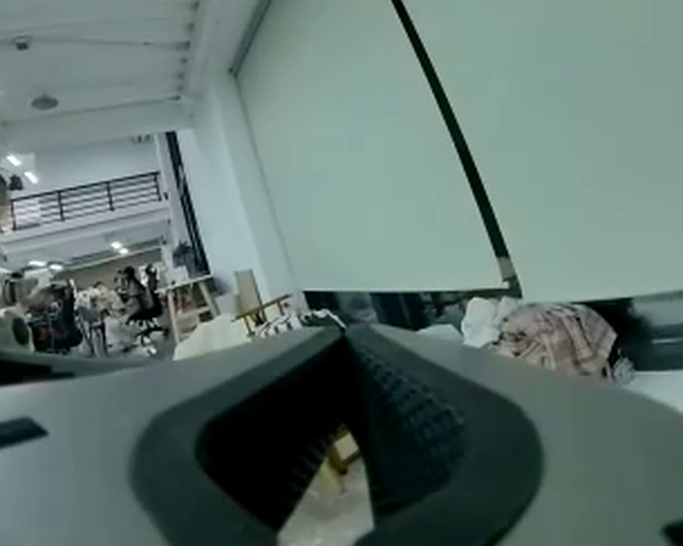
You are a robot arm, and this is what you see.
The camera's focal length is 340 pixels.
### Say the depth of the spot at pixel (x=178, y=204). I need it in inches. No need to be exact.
183 in

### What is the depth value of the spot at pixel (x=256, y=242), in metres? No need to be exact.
2.50 m

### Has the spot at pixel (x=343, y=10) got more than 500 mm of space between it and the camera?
yes

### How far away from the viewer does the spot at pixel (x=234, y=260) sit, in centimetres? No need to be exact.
319 cm

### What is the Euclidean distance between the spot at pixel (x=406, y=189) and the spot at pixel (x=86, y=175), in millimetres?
5779 mm

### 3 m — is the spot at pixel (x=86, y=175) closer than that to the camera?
no

